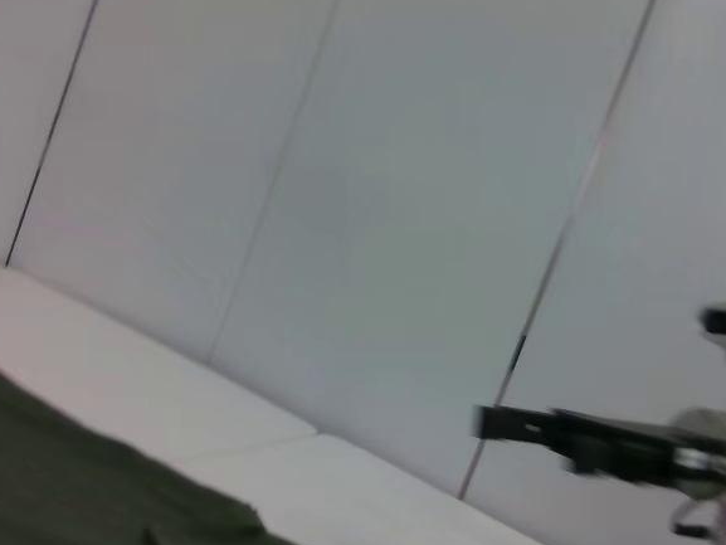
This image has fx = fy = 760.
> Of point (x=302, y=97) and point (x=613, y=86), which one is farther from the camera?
point (x=302, y=97)
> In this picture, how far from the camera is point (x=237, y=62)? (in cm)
approx. 97.5 cm
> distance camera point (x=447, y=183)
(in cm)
approx. 86.5 cm
